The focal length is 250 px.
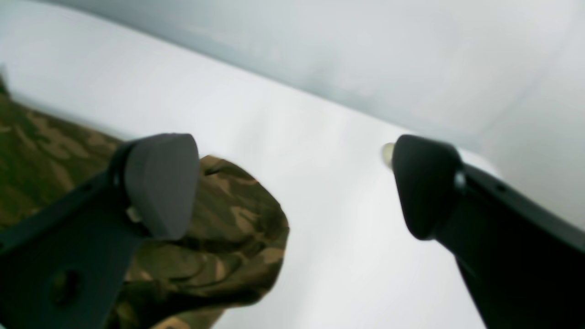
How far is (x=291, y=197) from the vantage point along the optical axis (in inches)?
13.68

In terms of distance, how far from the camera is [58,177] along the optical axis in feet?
0.904

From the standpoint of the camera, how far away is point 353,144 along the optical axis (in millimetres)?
424

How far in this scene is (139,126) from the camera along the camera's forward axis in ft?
1.143

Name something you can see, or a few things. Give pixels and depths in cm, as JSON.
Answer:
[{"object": "shirt", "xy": [215, 228], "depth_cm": 28.3}]

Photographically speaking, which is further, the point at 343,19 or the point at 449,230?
the point at 343,19

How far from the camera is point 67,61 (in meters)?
0.382

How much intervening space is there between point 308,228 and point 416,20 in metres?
0.366

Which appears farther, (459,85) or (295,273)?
(459,85)

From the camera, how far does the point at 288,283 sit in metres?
0.293

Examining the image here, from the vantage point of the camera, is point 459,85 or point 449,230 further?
point 459,85

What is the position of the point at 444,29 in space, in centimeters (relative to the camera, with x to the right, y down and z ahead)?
(24.2, -21.7, 39.9)

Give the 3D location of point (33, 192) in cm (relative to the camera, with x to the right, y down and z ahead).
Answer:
(-27.8, 3.0, 26.4)

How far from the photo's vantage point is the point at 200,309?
0.240 metres

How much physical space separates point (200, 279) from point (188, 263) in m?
0.020

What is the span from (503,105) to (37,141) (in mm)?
732

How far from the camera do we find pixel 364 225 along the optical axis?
1.160ft

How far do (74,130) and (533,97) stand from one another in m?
0.725
